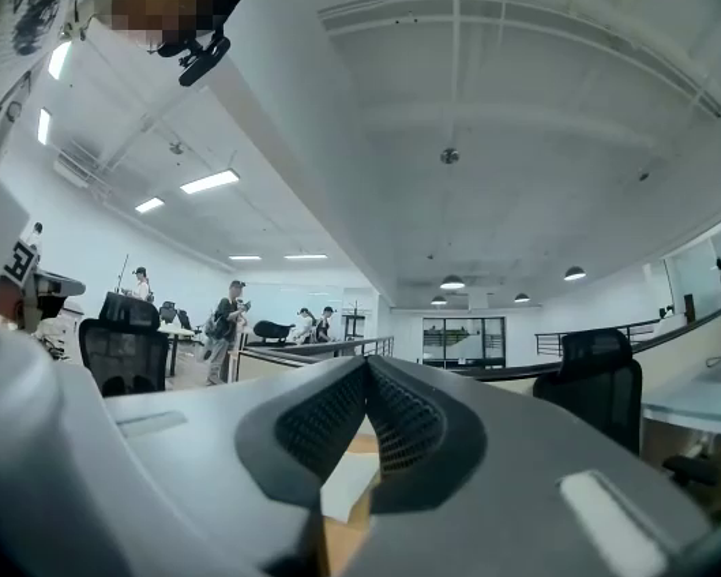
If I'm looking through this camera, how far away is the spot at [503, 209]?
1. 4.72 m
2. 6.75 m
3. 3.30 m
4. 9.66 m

3

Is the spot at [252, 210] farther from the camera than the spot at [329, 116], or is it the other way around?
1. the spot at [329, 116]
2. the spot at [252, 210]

2

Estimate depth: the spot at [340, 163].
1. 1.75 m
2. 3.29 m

1

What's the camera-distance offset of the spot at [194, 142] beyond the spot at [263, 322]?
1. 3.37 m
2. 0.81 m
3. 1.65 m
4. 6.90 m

2

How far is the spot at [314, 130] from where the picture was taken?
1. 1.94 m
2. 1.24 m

2

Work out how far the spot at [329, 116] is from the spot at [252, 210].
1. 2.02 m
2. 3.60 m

2

